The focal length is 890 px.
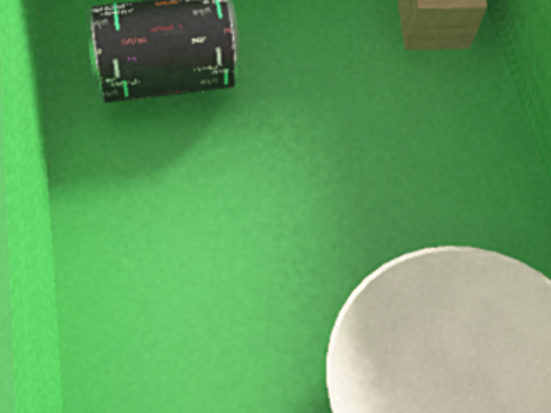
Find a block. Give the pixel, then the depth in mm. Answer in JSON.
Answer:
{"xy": [440, 2], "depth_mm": 691}

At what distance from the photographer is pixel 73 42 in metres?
0.719

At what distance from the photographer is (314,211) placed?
66.4 centimetres

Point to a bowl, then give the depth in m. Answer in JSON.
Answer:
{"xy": [472, 375], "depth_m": 0.613}

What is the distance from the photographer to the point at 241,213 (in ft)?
2.165

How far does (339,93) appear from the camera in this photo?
0.712 m

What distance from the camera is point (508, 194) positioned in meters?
0.681

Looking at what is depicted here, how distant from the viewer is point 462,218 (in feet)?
2.197

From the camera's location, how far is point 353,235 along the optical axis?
0.658m
